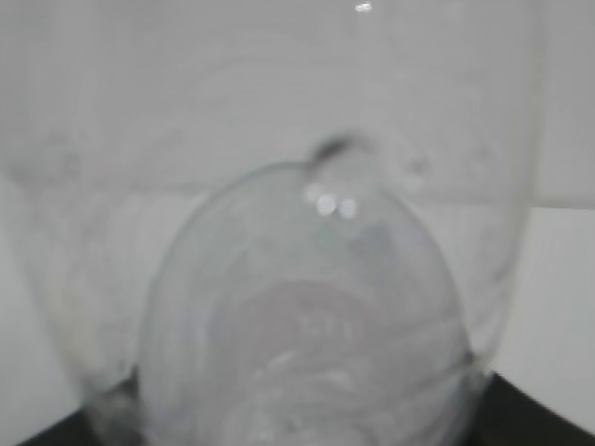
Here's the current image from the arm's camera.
From where the picture was taken, the spot at (519, 266) is about 16.4 inches away.
The spot at (585, 5) has a depth from the camera of 15.1 inches.
From the lens, the spot at (585, 366) is about 13.2 inches away.
